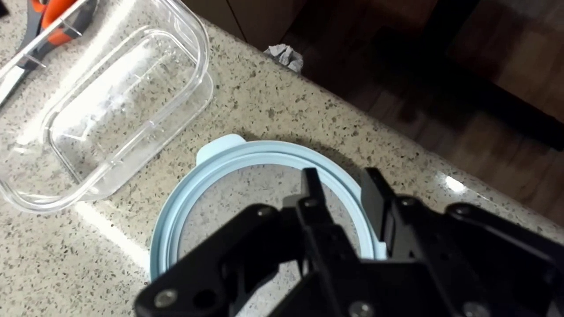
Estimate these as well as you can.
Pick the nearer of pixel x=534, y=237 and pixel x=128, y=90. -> pixel x=534, y=237
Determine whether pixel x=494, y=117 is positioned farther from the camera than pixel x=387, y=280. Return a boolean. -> true
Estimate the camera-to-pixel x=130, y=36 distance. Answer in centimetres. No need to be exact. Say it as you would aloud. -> thirty-two centimetres
